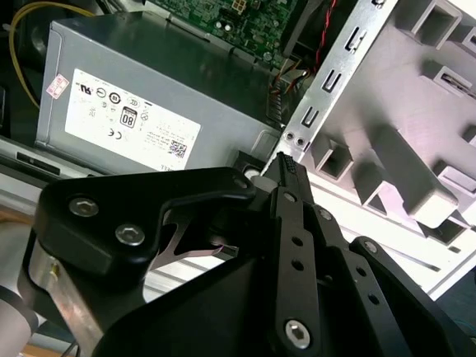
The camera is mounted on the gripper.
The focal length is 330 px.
Guess the length of the label seen at 110,117.

7.8cm

How far from the camera would you say the label seen at 110,117 is?

19.8cm

